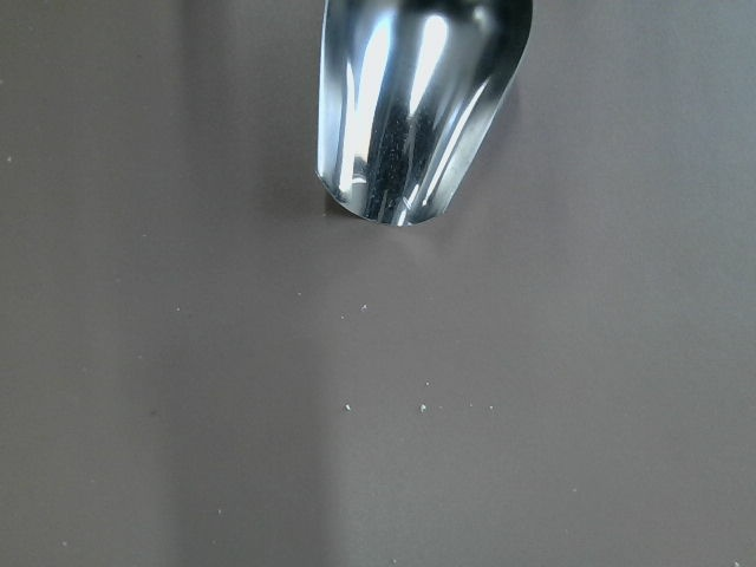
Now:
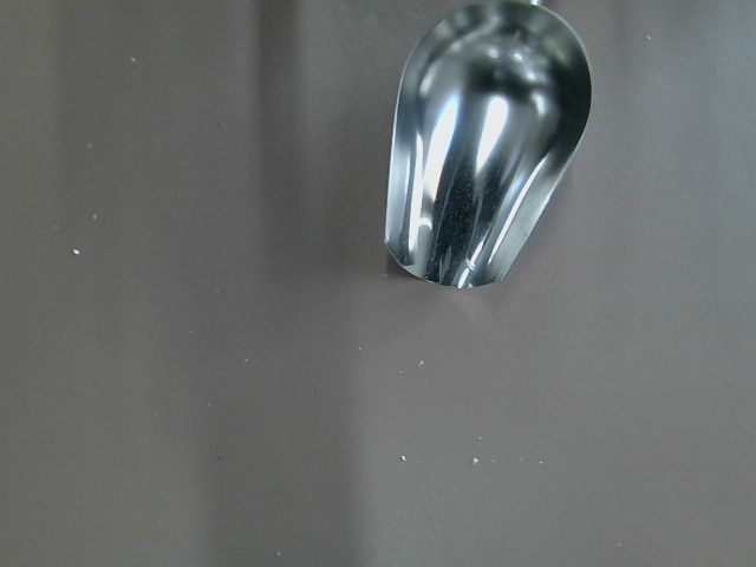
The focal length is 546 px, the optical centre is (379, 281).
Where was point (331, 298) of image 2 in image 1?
[266, 241]
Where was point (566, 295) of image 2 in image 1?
[515, 232]
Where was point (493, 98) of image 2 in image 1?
[430, 16]
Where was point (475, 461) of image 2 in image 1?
[423, 408]
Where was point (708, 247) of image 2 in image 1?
[663, 176]
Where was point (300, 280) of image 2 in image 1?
[233, 223]
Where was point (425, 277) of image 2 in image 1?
[365, 215]
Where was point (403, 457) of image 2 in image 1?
[347, 407]
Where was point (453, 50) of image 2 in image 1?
out of view
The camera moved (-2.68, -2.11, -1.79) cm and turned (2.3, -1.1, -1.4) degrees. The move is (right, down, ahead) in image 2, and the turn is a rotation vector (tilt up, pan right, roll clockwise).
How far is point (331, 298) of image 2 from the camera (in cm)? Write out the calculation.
In image 1: (266, 241)
Lens distortion: small
Corrected for the turn = (266, 241) rotated by (-2.3, 1.1, 1.4) degrees = (278, 260)
Disparity in x = 278 - 331 = -53 px
Pixels from centre = 278 - 379 = -101 px
Depth = (focal length * move right - pixels from centre * move ahead) / disparity = (546 * (-2.68) - (-101) * (-1.79)) / (-53) = (-1463.28 - 180.79) / (-53) = -1644.07 / (-53) = 31.0 cm
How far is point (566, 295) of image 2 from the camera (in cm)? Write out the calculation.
In image 1: (515, 232)
Lens distortion: small
Corrected for the turn = (515, 232) rotated by (-2.3, 1.1, 1.4) degrees = (527, 257)
Disparity in x = 527 - 566 = -39 px
Pixels from centre = 527 - 379 = 148 px
Depth = (focal length * move right - pixels from centre * move ahead) / disparity = (546 * (-2.68) - 148 * (-1.79)) / (-39) = (-1463.28 - (-264.92)) / (-39) = -1198.36 / (-39) = 30.7 cm
